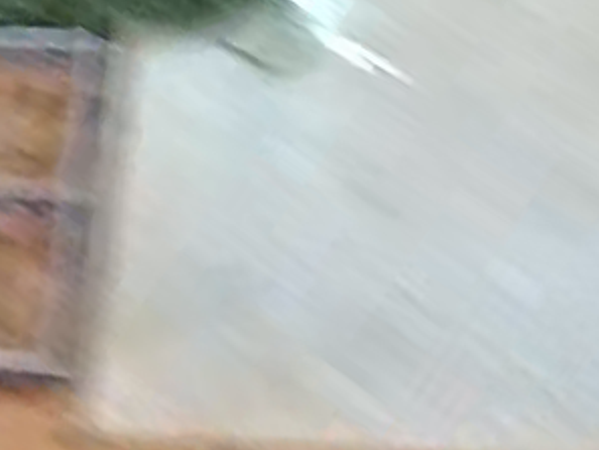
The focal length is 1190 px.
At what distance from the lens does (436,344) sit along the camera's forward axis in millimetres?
383

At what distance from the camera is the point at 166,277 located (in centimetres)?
38.9

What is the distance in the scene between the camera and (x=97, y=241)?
0.391m

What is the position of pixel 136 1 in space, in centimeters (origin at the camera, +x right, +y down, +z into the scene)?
(-5.8, -8.0, 42.0)

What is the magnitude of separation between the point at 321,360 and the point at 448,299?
0.147 feet

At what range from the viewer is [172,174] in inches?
15.71

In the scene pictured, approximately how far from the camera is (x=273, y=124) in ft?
1.341

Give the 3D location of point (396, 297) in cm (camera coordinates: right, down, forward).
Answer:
(3.0, 2.3, 39.0)

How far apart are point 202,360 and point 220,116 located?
8.4 cm

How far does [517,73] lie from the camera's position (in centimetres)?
42.2

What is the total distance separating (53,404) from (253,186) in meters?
0.097

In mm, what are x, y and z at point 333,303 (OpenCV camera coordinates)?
(10, 25, 389)

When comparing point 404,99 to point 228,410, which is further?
point 404,99

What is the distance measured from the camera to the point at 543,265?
396mm

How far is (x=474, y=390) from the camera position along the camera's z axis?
0.377 metres

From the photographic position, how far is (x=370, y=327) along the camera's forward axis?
0.385m

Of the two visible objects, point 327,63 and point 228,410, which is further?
point 327,63

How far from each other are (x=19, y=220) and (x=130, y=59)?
0.069 metres

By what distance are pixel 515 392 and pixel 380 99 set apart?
106 mm

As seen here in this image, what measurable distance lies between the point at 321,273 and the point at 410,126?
6.1 centimetres
